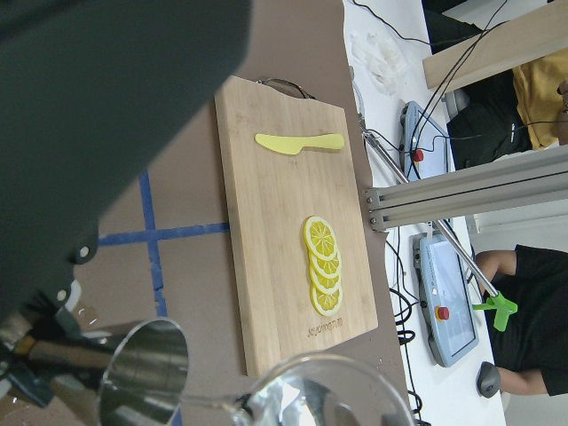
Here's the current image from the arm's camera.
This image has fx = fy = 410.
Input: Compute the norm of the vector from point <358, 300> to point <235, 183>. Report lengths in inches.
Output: Close to 9.9 inches.
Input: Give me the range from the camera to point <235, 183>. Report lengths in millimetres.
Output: Estimated at 440 millimetres.
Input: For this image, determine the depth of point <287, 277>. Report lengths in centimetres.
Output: Estimated at 47.2 centimetres.
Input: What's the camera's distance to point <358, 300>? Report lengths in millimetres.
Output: Roughly 565 millimetres from the viewpoint.
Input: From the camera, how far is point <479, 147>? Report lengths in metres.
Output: Looks like 1.379 metres.
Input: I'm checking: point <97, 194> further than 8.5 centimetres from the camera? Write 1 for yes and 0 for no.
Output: 0
